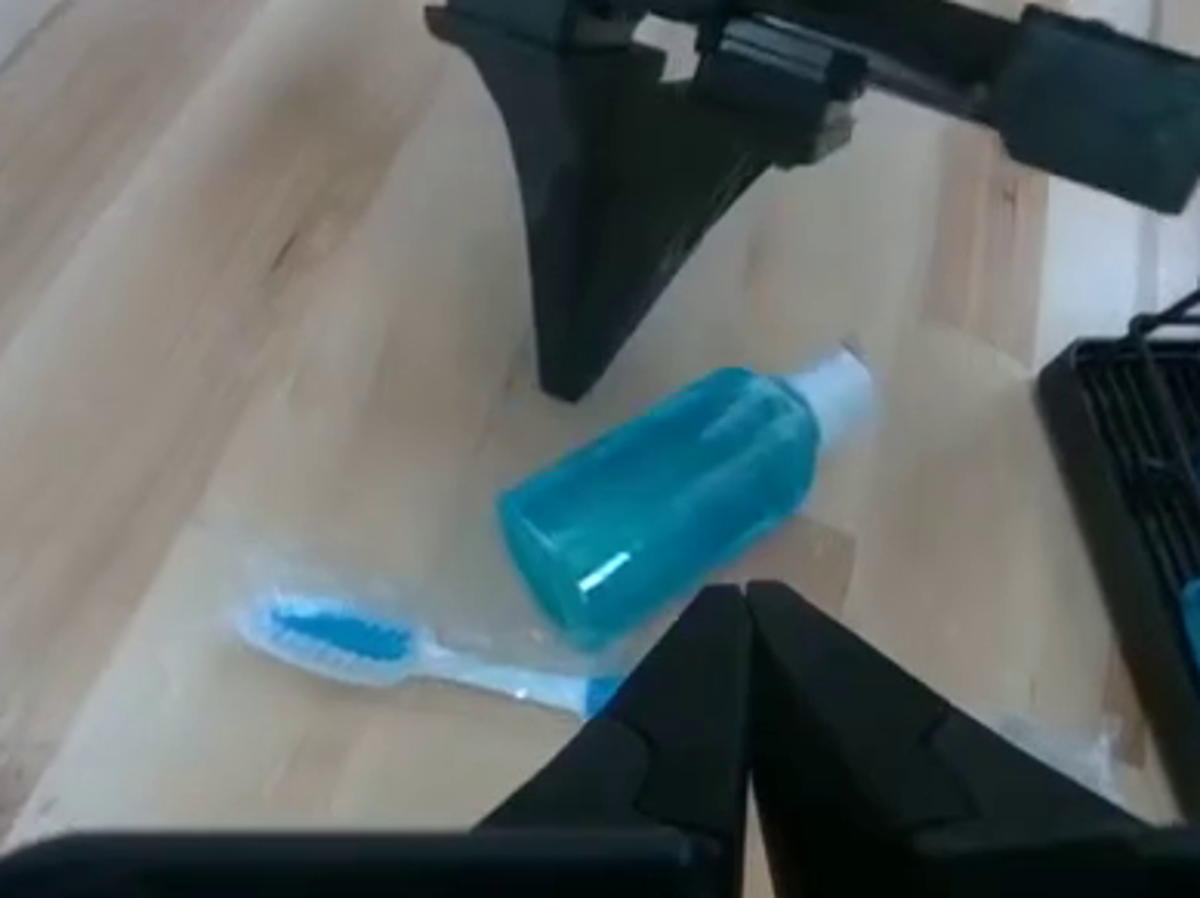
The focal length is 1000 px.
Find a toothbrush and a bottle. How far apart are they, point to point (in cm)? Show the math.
Toothbrush: pixel (322, 634), depth: about 17.0 cm
Bottle: pixel (686, 482), depth: about 20.4 cm
Offset in the image plane: about 6.8 cm
Depth offset = 20.4 - 17.0 = 3.4 cm
Distance = sqrt(offset in the image plane^2 + depth offset^2) = sqrt(6.8^2 + 3.4^2) = 7.6 cm
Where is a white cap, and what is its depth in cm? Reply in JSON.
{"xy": [834, 384], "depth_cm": 23.9}
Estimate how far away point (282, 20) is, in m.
0.237
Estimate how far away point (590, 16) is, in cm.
17.4
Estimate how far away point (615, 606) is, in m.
0.194
